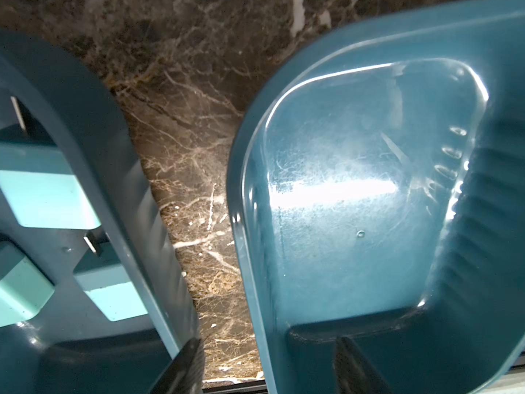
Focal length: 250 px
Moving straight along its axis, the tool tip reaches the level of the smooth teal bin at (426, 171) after 0.093 m.
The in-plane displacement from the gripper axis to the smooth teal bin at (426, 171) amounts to 0.105 m right and 0.036 m up.
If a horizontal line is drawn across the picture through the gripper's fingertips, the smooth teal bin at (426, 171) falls above it.
